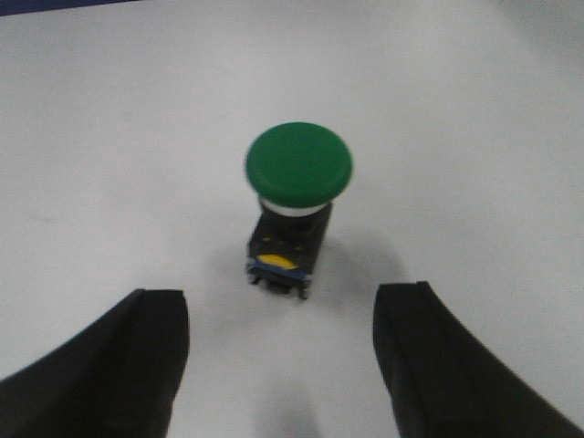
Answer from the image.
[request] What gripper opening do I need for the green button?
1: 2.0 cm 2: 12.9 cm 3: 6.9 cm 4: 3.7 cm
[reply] 4
